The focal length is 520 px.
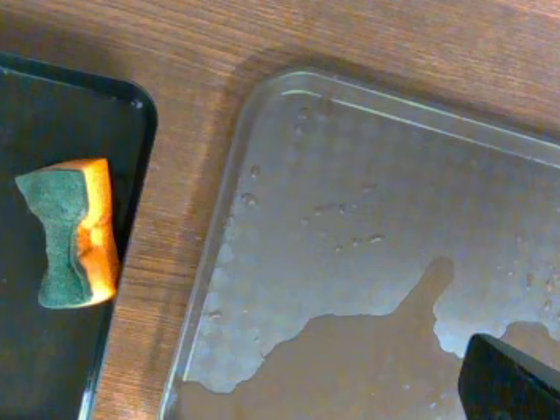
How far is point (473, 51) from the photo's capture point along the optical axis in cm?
40.5

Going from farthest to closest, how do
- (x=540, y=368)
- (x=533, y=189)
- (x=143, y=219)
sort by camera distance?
1. (x=533, y=189)
2. (x=143, y=219)
3. (x=540, y=368)

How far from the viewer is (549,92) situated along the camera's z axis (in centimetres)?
42.1

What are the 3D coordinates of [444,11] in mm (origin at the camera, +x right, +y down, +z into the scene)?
(122, -149, 398)

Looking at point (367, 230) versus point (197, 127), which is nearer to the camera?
point (197, 127)

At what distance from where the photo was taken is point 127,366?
1.194 feet

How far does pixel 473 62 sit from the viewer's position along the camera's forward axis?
1.331 ft

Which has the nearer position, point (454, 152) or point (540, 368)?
point (540, 368)

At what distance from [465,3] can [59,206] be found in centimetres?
33.0

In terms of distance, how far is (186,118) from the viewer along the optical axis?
1.184 ft

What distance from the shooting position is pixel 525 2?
41.2 centimetres

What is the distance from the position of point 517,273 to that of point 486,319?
0.141 feet

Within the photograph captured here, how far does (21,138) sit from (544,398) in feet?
1.12

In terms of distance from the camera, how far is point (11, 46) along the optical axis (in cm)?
33.2

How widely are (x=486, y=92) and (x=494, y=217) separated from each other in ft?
0.31

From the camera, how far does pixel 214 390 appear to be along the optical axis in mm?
378

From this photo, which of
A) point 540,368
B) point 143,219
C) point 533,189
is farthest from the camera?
point 533,189

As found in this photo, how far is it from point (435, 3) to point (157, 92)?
0.716ft

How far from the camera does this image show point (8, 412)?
34.7 cm

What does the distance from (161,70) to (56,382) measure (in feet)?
0.77

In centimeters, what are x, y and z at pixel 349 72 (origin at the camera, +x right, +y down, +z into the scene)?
(5.0, -10.2, 38.5)

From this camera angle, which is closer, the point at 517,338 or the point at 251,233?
the point at 251,233

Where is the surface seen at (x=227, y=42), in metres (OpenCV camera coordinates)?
(-0.038, -0.121, 0.364)
